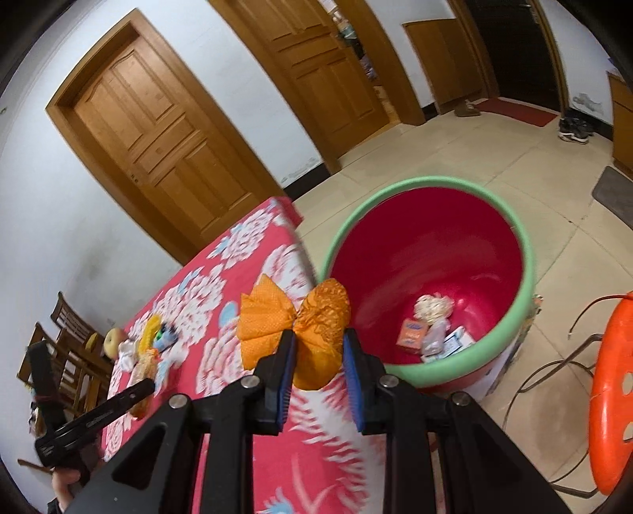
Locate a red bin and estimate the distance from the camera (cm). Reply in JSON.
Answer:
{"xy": [431, 253], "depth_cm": 35.3}

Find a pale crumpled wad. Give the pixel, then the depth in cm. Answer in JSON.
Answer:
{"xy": [433, 307], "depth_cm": 39.3}

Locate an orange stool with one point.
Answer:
[613, 388]

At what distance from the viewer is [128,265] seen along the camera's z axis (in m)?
1.535

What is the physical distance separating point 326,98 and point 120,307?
8.404 ft

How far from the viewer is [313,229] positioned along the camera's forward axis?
4.466 feet

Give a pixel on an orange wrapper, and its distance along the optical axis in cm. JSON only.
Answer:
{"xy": [301, 328], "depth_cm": 12.2}

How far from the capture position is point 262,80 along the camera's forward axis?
113.4 cm

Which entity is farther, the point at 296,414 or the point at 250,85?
the point at 250,85

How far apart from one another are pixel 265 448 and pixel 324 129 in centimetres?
199.3

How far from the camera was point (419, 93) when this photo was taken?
4.690 feet

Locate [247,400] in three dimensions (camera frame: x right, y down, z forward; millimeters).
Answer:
(-22, 40, 68)

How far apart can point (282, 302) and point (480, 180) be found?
1.236m

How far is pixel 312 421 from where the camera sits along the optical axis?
5.92 inches

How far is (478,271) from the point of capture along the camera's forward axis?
1.051 feet

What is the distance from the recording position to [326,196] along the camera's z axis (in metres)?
1.526

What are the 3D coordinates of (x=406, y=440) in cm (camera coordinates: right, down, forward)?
(2.3, 4.3, 5.0)

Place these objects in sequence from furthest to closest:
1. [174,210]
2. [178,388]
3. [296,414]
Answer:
1. [174,210]
2. [178,388]
3. [296,414]

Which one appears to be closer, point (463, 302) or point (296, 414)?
point (296, 414)

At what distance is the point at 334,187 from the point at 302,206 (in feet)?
0.838

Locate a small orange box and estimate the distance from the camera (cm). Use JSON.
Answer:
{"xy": [414, 334], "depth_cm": 38.1}

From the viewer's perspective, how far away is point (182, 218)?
66.93 inches
